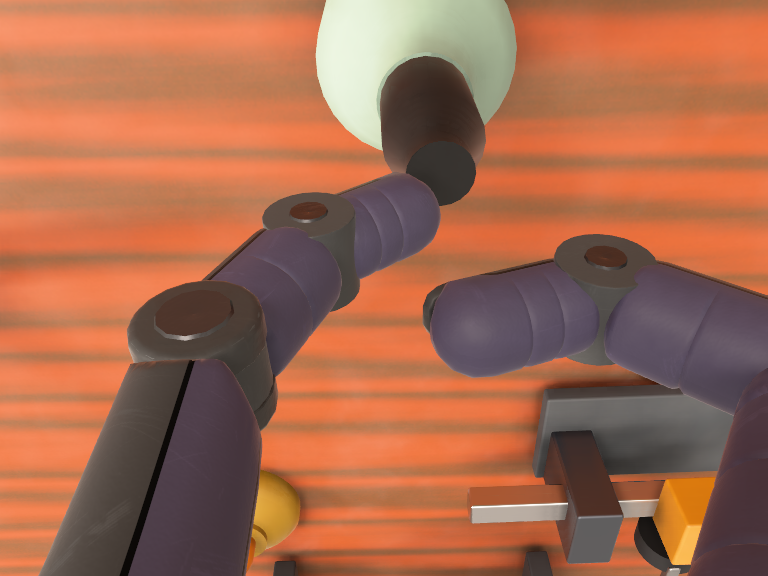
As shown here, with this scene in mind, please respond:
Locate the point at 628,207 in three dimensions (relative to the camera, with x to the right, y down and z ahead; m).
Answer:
(0.136, -0.045, 0.352)

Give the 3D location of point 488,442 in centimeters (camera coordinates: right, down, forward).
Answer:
(7.6, 11.3, 46.2)

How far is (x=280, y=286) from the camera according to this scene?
10.1 centimetres

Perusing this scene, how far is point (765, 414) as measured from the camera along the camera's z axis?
7.7cm

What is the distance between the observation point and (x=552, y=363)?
1.373 feet

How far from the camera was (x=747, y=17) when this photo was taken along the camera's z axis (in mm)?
295

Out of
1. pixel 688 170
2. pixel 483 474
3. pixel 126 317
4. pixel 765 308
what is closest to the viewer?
pixel 765 308

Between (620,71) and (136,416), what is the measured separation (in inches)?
11.79

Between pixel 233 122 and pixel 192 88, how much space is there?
25 mm

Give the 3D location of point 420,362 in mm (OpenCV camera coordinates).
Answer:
(24, 49, 416)

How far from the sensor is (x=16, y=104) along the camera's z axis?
0.311m

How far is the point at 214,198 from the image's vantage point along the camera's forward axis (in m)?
0.343

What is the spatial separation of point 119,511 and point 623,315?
0.073m

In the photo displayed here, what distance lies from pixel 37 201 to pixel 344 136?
170 mm

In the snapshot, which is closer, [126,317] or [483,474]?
[126,317]

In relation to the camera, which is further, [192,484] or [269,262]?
[269,262]

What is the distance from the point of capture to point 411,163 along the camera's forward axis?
142 millimetres

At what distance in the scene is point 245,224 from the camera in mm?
353

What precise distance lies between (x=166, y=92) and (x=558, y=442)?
0.319 m

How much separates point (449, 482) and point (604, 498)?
0.134 m

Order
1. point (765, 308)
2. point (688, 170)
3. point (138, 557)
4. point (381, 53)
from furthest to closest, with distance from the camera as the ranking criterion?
point (688, 170) > point (381, 53) > point (765, 308) > point (138, 557)

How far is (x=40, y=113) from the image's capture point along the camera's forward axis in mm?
314

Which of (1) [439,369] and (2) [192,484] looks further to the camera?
(1) [439,369]
